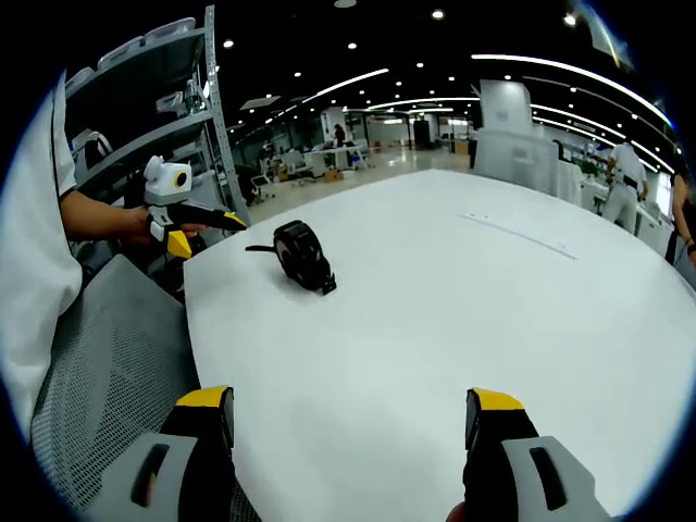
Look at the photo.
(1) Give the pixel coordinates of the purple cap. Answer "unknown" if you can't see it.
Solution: unknown
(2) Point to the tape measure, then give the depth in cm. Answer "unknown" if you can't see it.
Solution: [300, 252], 29.7 centimeters
